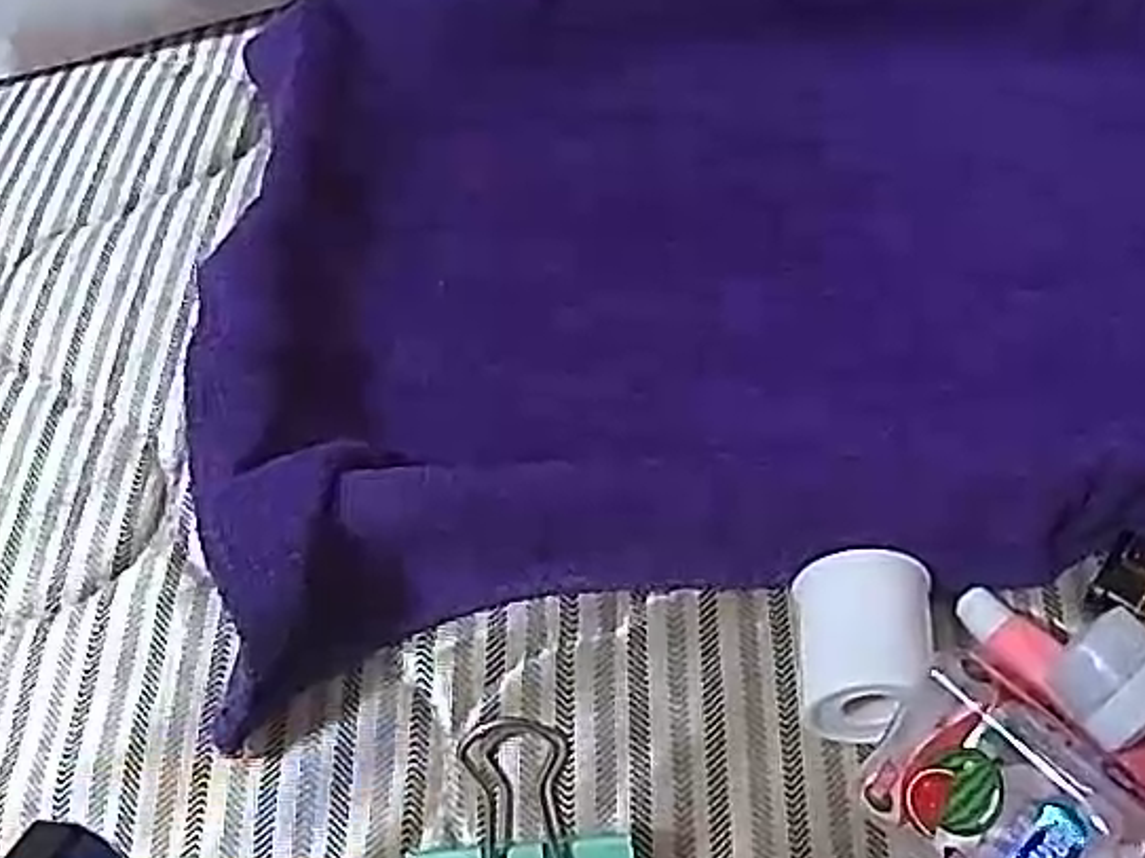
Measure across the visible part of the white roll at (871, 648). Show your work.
Physical size ≈ 2.7 cm
Endpoints: (799, 648), (930, 648)
Apparent size = 930 − 799 = 131 px
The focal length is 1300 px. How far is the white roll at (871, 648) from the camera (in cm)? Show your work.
Depth = focal length × physical size ÷ apparent size = 1300 × 2.7 ÷ 131 = 26.8 cm
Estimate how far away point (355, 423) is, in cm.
30.8
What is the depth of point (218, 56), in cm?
42.8
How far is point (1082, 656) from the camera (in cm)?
24.5
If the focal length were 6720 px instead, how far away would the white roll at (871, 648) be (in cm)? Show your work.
Depth = focal length × physical size ÷ apparent size = 6720 × 2.7 ÷ 131 = 138.5 cm
